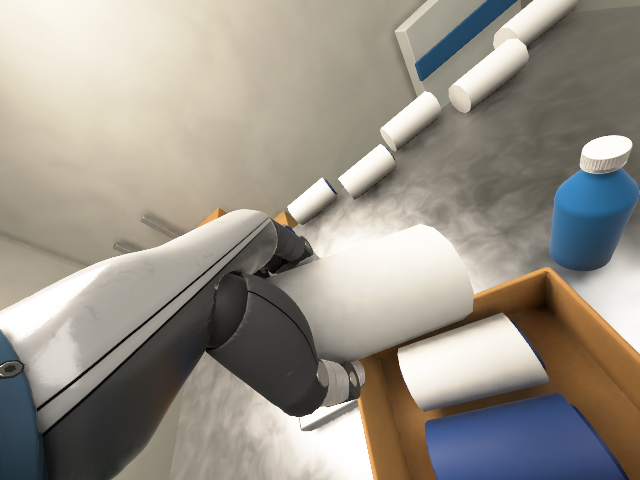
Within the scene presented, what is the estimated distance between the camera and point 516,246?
42.6 cm

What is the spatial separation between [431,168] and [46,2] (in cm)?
173.1

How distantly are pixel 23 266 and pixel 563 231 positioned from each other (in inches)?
100.33

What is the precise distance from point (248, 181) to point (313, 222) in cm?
108.1

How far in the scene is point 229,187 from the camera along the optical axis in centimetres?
170.9

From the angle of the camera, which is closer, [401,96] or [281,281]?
[281,281]

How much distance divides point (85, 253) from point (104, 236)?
0.740ft

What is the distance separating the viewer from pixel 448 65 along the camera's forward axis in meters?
1.443

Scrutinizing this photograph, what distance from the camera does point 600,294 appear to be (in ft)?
1.096

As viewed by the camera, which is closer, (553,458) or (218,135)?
(553,458)

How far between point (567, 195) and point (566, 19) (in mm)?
761

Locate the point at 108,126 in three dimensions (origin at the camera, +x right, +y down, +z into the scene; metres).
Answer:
(-1.192, -0.639, 1.312)

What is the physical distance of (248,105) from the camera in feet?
4.666

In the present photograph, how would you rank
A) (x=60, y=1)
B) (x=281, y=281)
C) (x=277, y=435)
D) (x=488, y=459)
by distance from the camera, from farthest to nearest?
1. (x=60, y=1)
2. (x=277, y=435)
3. (x=488, y=459)
4. (x=281, y=281)

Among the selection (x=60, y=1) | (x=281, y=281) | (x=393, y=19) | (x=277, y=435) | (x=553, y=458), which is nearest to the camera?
(x=281, y=281)

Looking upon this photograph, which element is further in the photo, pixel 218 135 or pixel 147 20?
pixel 218 135

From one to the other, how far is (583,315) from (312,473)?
1.615 ft

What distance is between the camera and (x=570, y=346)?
320 mm

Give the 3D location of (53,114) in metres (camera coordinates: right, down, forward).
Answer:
(-1.400, -0.659, 1.223)

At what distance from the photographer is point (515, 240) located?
432 mm

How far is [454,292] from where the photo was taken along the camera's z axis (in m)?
0.169

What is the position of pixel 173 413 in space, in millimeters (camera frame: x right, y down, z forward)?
(-1051, 1245, 1671)

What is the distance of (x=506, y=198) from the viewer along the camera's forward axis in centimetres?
48.2
